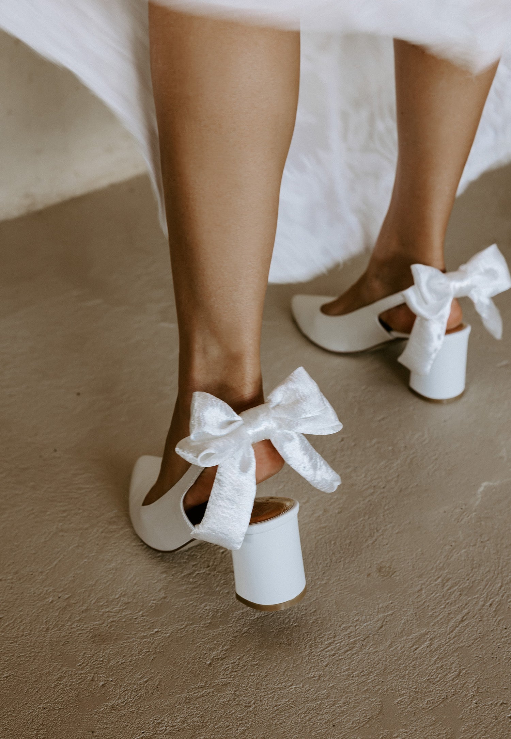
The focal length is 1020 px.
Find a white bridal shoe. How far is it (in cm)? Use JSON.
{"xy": [236, 489], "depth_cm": 59.1}
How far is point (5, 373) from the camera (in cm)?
83.1
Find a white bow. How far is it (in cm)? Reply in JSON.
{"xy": [238, 450], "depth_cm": 59.2}
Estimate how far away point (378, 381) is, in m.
0.825
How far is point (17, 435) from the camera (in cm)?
76.9
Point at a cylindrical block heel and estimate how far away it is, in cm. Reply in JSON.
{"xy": [271, 562], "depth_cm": 61.0}
